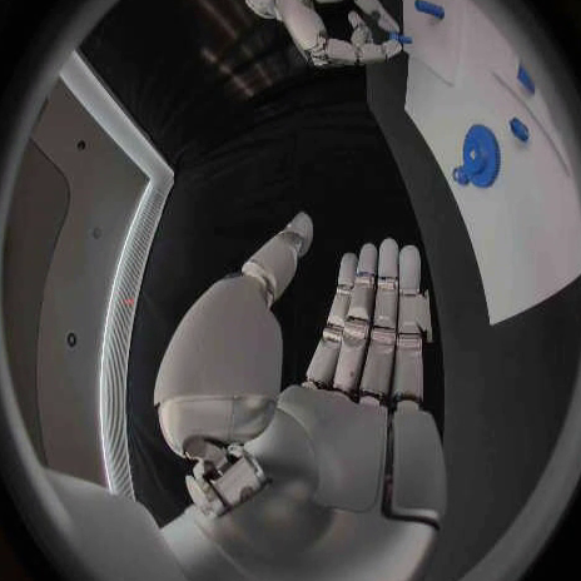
<question>Looking at this photo, is the point at column 346, row 209 farther from the camera than the point at column 354, row 103? Answer yes or no.</question>
<answer>no</answer>
<question>Estimate the camera's range to the point at column 158, row 262.</question>
<answer>Looks like 1167 millimetres.</answer>
<question>How much distance separates the camera from the point at column 159, row 328?</question>
<answer>That's 997 millimetres.</answer>
<question>From this vantage point, how far off is the point at column 243, row 124?</question>
<answer>Depth: 1152 millimetres.</answer>
<question>Which one is farther, camera-wise: the point at column 357, row 147 or the point at column 190, row 139?</question>
<answer>The more distant is the point at column 190, row 139.</answer>
<question>Work out how far the point at column 190, row 139 is from the point at column 243, row 124.</question>
<answer>501 millimetres</answer>
